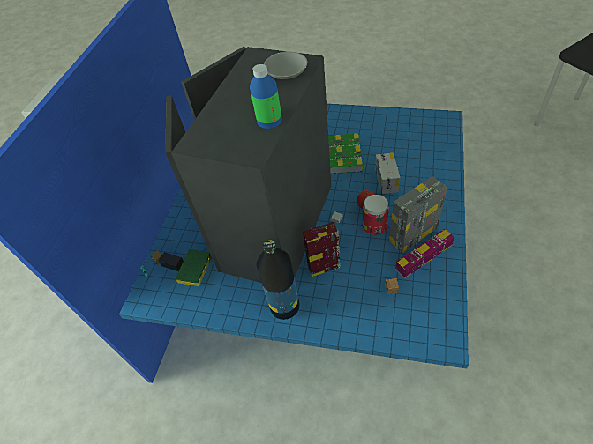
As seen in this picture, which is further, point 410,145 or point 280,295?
point 410,145

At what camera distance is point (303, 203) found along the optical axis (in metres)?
1.32

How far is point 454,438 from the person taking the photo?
1648 millimetres

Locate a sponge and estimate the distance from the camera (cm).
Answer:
(193, 268), 142.9 cm

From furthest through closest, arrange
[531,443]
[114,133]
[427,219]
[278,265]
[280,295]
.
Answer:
[531,443] → [114,133] → [427,219] → [280,295] → [278,265]

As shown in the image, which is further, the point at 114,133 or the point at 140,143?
the point at 140,143

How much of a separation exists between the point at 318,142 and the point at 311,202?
0.19 meters

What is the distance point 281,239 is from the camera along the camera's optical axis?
1.19 meters

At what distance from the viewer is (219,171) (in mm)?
1028

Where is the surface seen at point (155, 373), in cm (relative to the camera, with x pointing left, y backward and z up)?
(58.5, -192.0, -63.4)

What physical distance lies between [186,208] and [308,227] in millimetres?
470

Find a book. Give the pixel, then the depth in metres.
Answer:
[345, 153], 1.668 metres

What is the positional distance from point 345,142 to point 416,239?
0.50 metres

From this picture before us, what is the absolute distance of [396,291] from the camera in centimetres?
131.8

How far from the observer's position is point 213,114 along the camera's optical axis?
3.634 feet

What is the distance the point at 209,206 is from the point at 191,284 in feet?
1.17

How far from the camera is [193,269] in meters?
1.43

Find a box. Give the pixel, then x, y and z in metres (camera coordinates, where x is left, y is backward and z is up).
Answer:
(387, 173), at (-0.310, -1.530, 0.166)

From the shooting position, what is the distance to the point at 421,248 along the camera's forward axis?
1.36m

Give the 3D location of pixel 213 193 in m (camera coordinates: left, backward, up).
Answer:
(0.198, -1.104, 0.069)
